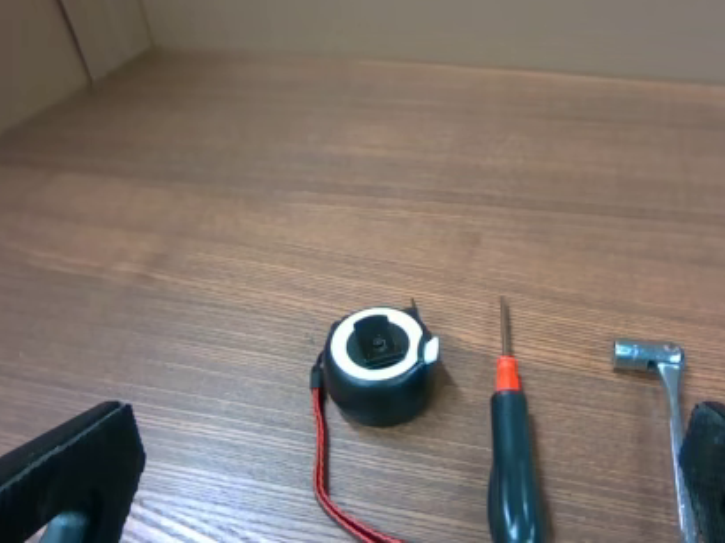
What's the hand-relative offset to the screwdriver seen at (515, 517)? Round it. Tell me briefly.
The screwdriver seen at (515, 517) is 1 inch right, 5 inches down and 3 inches forward.

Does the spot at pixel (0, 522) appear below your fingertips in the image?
Yes.

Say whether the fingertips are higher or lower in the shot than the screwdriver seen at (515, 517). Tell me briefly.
The fingertips are higher in the shot.

